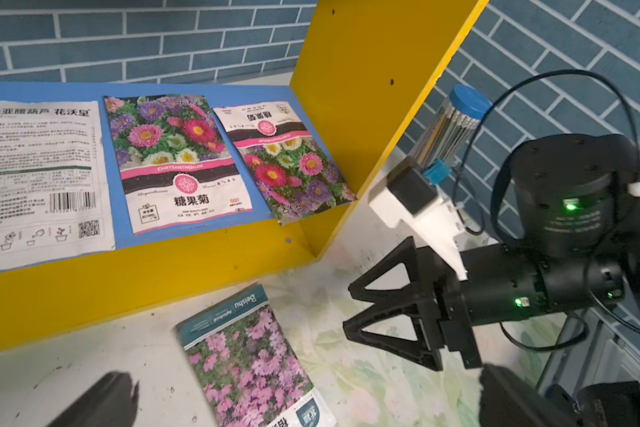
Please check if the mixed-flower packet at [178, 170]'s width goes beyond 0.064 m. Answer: yep
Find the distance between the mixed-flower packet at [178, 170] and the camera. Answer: 0.365 m
